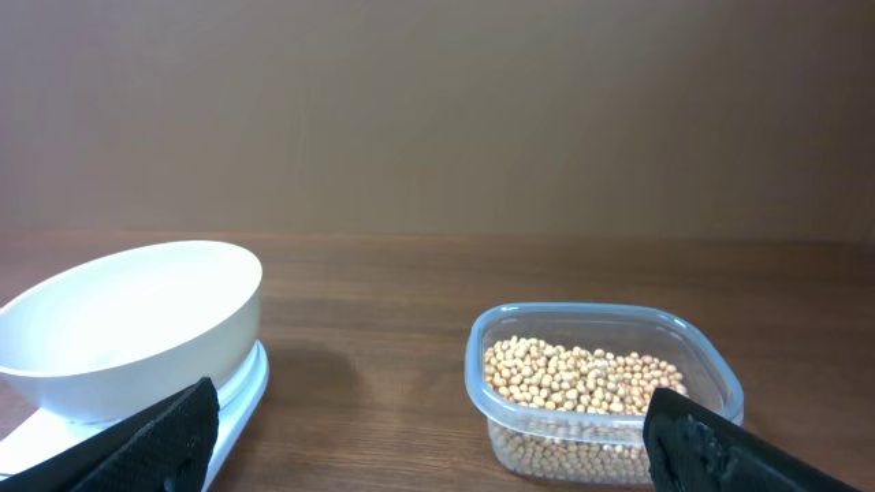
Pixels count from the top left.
How far must I translate sideways so my jaws align with the bowl at x=138, y=323? Tell me briefly. It comes to 245 millimeters left.
the move, not forward, that aims the claw at the scale at x=47, y=435? Tell me briefly. About 265 millimeters left and 172 millimeters down.
